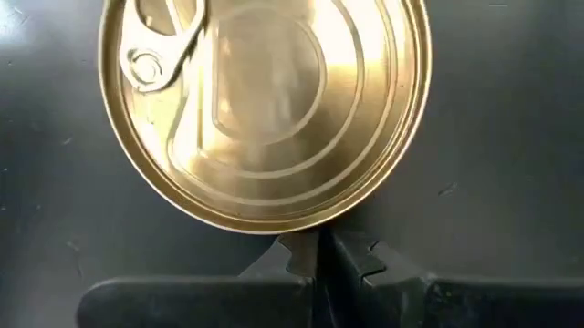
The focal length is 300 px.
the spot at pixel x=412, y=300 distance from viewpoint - 0.04 m
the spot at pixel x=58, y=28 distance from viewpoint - 0.14 m
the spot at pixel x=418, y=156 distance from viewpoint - 0.11 m
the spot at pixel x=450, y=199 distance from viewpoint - 0.10 m
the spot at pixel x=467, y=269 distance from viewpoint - 0.09 m
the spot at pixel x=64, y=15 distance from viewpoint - 0.14 m
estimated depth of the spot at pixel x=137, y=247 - 0.11 m
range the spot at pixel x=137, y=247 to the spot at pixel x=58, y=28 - 0.12 m
